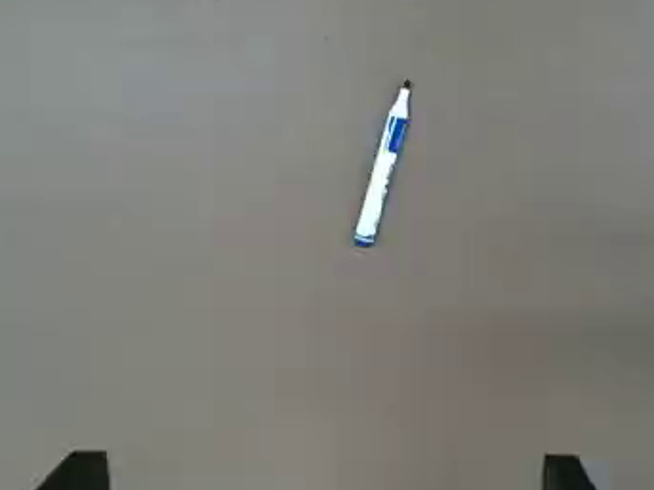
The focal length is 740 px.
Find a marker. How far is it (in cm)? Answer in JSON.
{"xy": [397, 119], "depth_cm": 58.8}
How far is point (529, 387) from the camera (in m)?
0.618
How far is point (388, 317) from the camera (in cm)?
61.6
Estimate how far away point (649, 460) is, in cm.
62.1
